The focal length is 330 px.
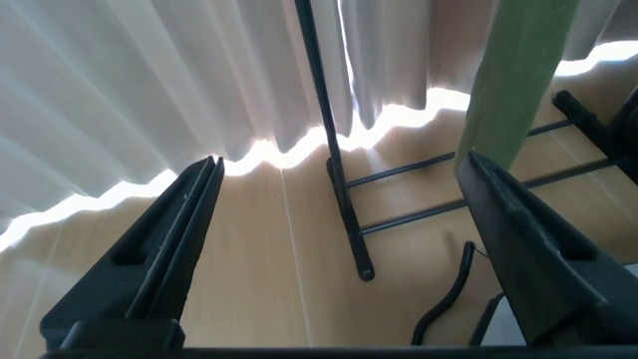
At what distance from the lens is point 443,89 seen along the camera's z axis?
1011mm

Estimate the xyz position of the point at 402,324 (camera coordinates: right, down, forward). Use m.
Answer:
(0.197, 0.326, 0.714)

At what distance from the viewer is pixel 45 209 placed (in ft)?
3.538

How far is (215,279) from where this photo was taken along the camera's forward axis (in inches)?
33.97

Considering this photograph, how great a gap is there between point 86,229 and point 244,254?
1.859 feet

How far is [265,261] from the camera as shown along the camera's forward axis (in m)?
0.865

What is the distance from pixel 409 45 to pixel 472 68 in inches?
8.74

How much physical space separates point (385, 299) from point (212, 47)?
755 mm

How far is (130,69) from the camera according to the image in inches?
32.39

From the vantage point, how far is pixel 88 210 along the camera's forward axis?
1078mm

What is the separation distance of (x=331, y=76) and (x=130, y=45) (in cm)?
51.7

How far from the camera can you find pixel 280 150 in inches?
41.33

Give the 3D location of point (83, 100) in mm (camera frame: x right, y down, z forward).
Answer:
(-592, -203, 812)

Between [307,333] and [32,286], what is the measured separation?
849mm

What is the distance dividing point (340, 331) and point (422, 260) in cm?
26.1

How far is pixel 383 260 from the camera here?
80.6 cm

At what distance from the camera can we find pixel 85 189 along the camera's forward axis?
1048 mm

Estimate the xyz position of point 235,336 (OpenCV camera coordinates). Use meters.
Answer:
(-0.188, 0.375, 0.760)
